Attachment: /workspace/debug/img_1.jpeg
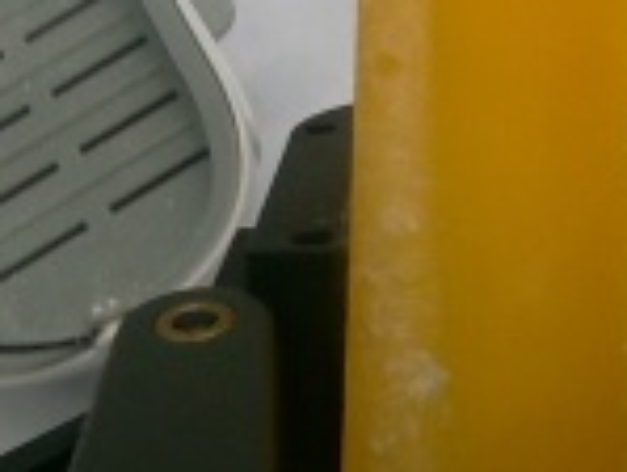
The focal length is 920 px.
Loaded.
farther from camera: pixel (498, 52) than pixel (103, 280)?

Nope

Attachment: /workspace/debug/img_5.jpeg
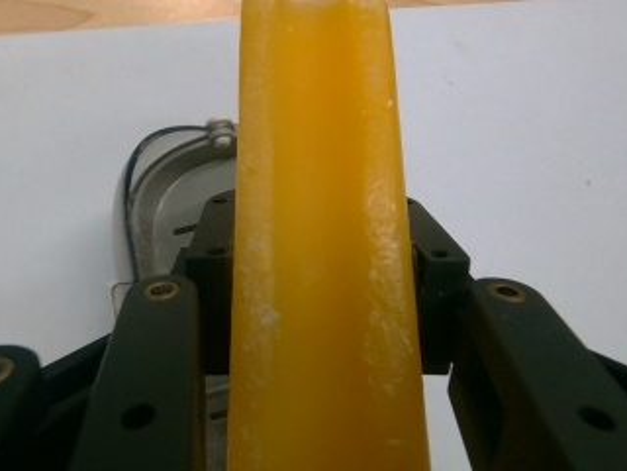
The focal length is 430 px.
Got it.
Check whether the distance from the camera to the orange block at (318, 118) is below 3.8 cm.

Nope

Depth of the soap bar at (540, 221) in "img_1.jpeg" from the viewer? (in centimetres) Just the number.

7.3

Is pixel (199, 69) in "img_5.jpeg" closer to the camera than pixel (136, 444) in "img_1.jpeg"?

Nope

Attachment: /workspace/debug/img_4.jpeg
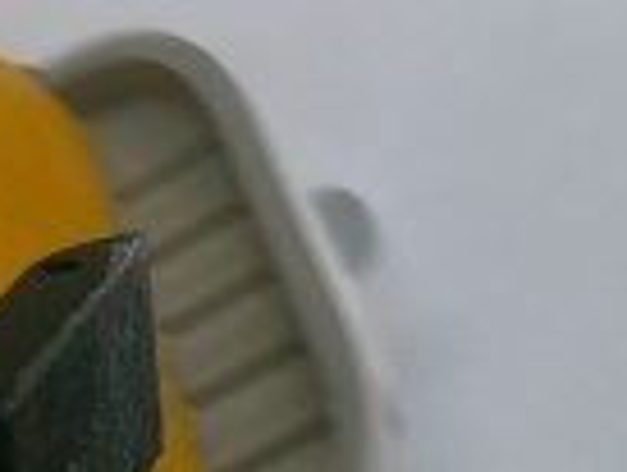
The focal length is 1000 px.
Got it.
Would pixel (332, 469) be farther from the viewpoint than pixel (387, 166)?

Nope

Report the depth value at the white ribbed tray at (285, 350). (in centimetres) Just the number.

19.5

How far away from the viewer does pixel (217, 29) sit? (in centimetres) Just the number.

28.5

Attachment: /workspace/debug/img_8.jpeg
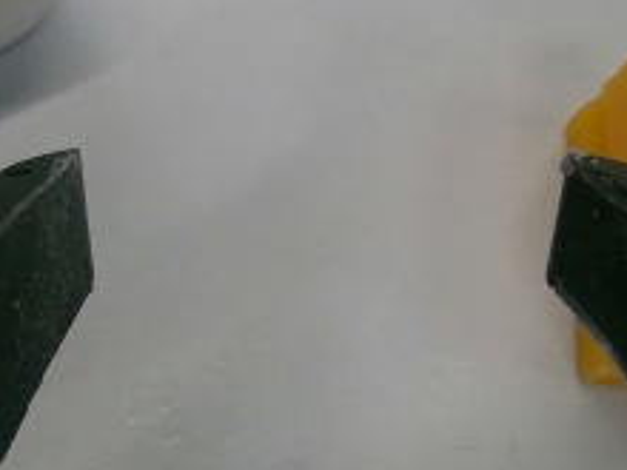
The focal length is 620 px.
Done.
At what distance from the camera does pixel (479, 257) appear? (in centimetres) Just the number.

22.3

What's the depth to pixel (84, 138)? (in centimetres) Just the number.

21.6

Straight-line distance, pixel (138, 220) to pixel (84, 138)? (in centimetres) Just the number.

3.8

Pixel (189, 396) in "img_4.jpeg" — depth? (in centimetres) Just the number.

19.4

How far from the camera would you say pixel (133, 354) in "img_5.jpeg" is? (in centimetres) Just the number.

6.1

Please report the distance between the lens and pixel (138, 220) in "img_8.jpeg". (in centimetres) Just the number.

20.7

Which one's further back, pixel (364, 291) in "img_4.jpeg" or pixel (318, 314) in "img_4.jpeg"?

pixel (364, 291) in "img_4.jpeg"

